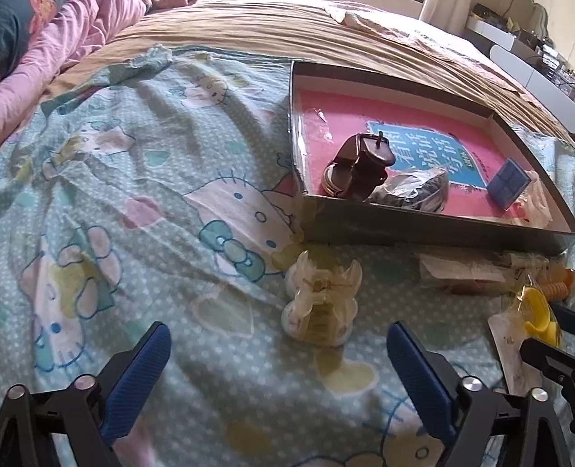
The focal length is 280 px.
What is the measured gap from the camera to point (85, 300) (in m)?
0.126

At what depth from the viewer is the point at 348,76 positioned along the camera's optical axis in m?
0.287

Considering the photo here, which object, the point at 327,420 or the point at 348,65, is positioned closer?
the point at 327,420

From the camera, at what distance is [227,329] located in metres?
0.125

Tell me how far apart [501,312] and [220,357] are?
175 mm

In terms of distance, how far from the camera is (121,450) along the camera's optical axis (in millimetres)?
82

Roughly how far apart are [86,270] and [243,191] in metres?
0.118

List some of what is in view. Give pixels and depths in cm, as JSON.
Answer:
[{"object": "shallow box", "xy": [435, 236], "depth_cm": 16.0}, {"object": "cream pearl hair clip", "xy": [320, 303], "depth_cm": 12.2}, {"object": "Hello Kitty sheet", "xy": [119, 243], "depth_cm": 14.9}]

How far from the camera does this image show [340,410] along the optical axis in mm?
98

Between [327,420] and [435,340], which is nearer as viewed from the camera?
[327,420]

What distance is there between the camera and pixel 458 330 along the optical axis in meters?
0.136

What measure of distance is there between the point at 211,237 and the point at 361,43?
0.609 meters

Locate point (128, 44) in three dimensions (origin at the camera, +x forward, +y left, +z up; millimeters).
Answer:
(495, 389, 487)

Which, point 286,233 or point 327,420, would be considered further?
point 286,233

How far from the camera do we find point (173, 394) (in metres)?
0.102

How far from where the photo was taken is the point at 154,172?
0.199 meters

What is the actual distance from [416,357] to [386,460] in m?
0.063

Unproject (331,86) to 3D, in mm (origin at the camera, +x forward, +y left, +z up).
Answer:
(295, -54, 175)
